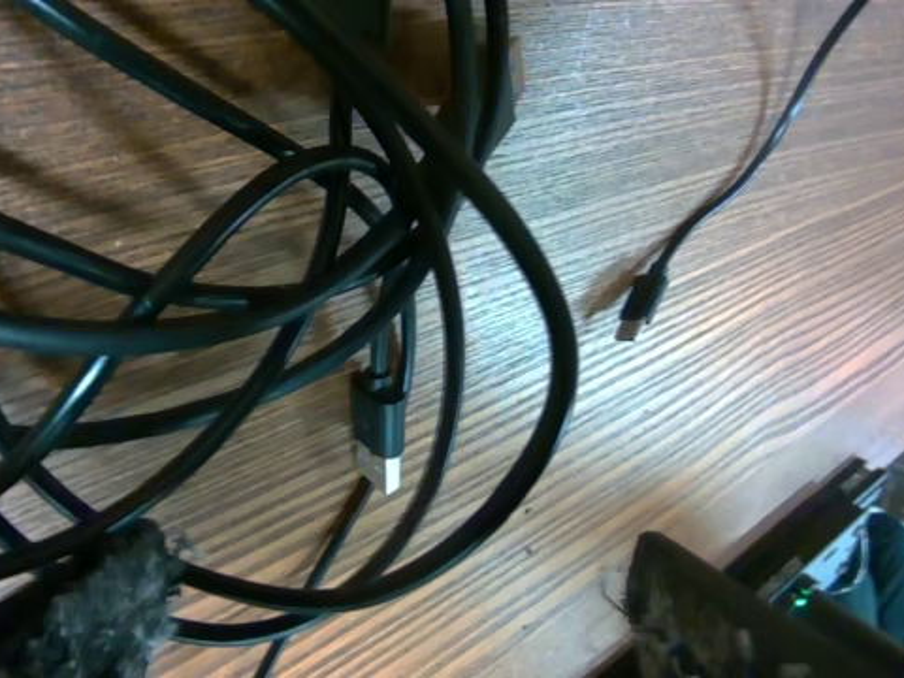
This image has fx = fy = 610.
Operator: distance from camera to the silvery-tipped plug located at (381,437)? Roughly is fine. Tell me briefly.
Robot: The silvery-tipped plug located at (381,437) sits about 14cm away.
